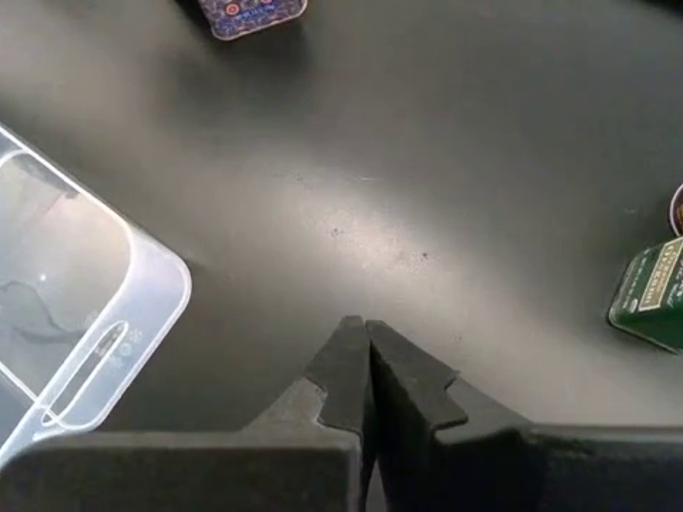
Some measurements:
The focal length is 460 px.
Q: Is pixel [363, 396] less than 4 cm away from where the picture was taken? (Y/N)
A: N
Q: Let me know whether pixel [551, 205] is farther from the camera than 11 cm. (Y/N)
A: Y
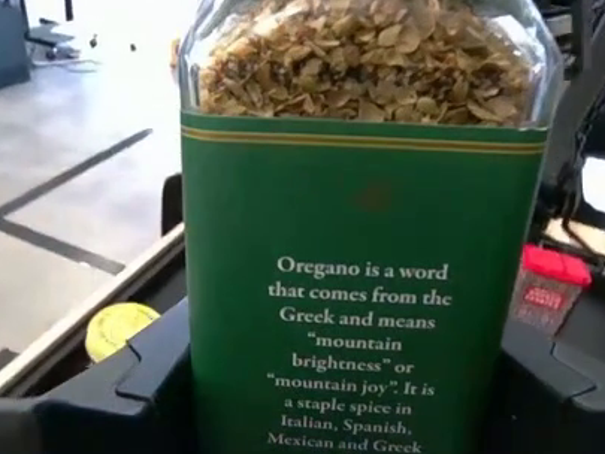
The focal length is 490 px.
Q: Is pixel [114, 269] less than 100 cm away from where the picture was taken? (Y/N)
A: N
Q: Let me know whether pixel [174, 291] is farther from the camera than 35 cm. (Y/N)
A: Y
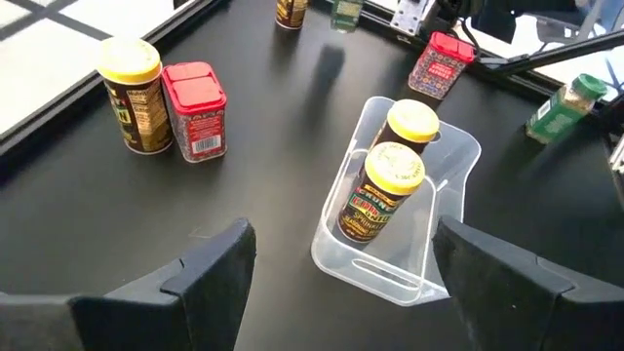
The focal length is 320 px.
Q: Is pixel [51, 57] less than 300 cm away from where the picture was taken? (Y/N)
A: Y
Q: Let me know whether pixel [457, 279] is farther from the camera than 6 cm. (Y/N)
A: Y
